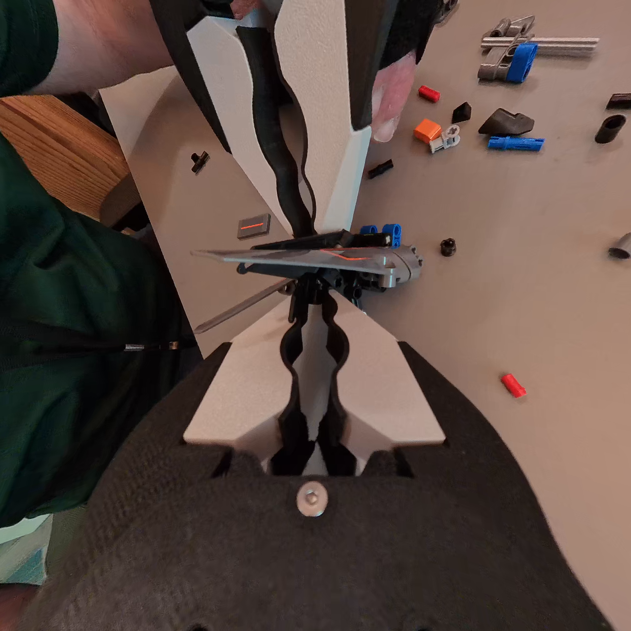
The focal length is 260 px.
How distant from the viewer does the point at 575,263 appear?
119 millimetres

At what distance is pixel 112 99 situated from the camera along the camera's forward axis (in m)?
0.450

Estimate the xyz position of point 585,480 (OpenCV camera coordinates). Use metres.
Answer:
(0.106, 0.065, 0.104)

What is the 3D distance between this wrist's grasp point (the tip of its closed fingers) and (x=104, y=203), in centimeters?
61.7

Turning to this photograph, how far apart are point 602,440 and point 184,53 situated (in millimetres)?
223

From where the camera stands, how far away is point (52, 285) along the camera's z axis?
0.238 meters

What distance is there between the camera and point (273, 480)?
52mm

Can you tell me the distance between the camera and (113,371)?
10.42 inches

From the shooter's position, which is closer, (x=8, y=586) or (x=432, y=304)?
(x=432, y=304)

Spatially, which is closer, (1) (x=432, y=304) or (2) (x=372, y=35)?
(2) (x=372, y=35)

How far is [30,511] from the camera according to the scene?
0.245 meters

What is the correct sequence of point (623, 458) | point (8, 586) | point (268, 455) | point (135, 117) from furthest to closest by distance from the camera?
point (135, 117) → point (8, 586) → point (623, 458) → point (268, 455)

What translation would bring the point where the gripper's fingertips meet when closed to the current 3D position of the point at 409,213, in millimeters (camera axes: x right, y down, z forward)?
(57, -47, 9)

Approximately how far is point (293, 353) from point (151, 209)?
0.315 m

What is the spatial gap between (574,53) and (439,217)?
0.099 metres

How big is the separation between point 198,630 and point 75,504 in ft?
1.270

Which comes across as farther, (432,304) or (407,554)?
(432,304)

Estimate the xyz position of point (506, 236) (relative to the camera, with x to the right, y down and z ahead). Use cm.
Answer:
(9.7, -4.0, 13.4)

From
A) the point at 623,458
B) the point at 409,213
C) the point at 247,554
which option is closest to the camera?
the point at 247,554

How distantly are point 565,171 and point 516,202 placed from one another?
2.3 cm

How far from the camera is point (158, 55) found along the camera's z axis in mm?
263

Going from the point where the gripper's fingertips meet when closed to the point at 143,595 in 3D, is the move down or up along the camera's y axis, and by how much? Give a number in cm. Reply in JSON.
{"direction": "down", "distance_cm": 5.6}

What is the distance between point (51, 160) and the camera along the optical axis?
589 mm

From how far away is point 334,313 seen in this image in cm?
11.4

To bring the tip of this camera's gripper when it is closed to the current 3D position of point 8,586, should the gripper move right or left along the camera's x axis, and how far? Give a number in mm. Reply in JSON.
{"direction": "left", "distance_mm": 259}

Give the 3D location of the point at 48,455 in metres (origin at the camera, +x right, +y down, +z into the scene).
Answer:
(-0.229, 0.120, 0.228)

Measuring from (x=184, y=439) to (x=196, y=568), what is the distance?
2.7cm
